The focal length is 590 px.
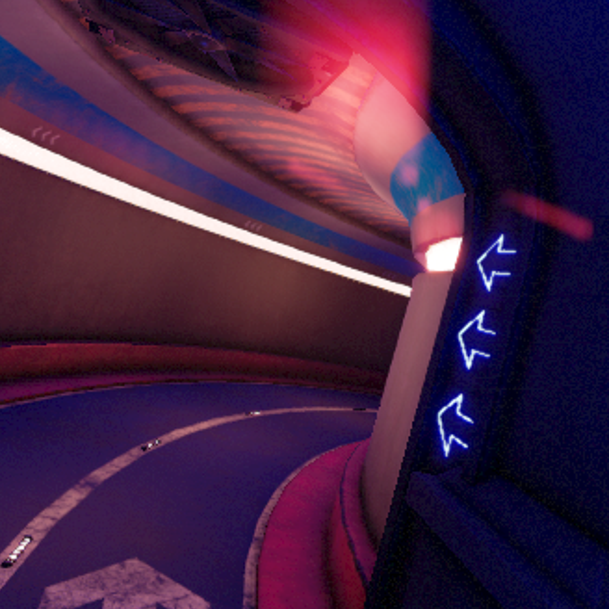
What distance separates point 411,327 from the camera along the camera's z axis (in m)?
16.7

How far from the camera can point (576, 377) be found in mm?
7618

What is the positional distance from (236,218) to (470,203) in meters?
26.0

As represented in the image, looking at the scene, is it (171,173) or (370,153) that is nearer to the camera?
(370,153)

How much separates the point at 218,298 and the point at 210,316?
113cm

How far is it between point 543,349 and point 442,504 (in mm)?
2588

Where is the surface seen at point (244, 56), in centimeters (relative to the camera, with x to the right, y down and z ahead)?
(-155, -640, 1494)

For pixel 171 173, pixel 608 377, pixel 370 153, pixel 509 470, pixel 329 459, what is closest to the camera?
pixel 608 377

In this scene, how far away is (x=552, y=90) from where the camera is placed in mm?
7896

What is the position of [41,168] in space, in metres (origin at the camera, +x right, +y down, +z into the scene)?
(-9.62, -5.36, 23.97)

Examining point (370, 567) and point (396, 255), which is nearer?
point (370, 567)

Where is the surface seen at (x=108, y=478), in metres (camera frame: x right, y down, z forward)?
(-5.09, 4.47, 18.78)

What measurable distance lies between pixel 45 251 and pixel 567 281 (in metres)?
22.0

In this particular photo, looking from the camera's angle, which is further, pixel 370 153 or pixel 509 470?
pixel 370 153

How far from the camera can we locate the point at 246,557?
15.9 m

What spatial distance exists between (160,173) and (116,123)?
5.41m

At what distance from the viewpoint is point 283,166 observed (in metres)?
30.9

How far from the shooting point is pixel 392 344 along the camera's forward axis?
4960cm

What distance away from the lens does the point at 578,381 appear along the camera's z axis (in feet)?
24.8

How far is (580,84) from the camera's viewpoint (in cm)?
730

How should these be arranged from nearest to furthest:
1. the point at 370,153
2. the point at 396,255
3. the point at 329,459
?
the point at 370,153, the point at 329,459, the point at 396,255

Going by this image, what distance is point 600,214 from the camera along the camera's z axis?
25.3 ft

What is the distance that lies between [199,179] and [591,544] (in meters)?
27.3
